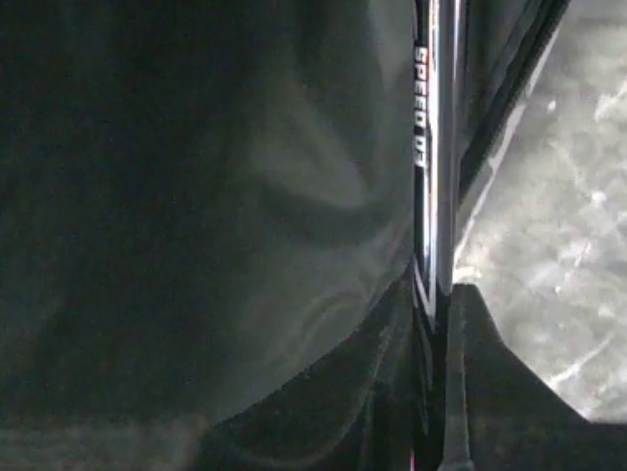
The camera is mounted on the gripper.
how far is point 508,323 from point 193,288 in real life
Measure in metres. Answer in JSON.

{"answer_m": 0.116}

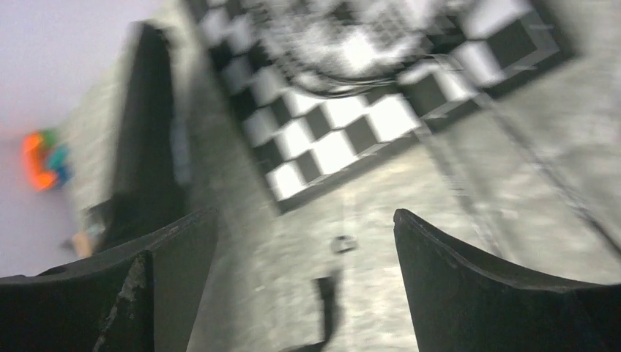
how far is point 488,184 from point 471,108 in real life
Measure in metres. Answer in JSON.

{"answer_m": 0.070}

